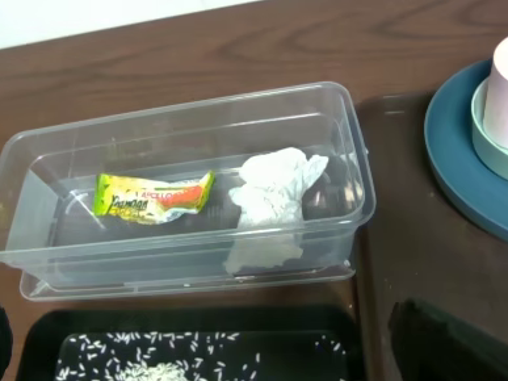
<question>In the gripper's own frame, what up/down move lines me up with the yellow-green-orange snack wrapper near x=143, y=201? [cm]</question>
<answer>down by 14.1 cm</answer>
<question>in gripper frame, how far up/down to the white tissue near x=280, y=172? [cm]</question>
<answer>down by 10.1 cm</answer>
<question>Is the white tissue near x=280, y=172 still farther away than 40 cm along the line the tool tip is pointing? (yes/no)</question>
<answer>no</answer>
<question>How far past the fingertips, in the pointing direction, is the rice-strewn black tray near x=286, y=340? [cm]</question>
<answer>approx. 17.8 cm</answer>
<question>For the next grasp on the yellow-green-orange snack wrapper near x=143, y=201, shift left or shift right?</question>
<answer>left</answer>
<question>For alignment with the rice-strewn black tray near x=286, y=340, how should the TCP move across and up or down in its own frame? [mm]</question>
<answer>right by 73 mm; down by 201 mm</answer>
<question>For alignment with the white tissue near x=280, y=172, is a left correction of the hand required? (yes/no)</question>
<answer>no</answer>
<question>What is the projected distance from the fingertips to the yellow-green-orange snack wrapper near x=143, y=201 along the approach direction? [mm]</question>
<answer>approx. 298 mm</answer>
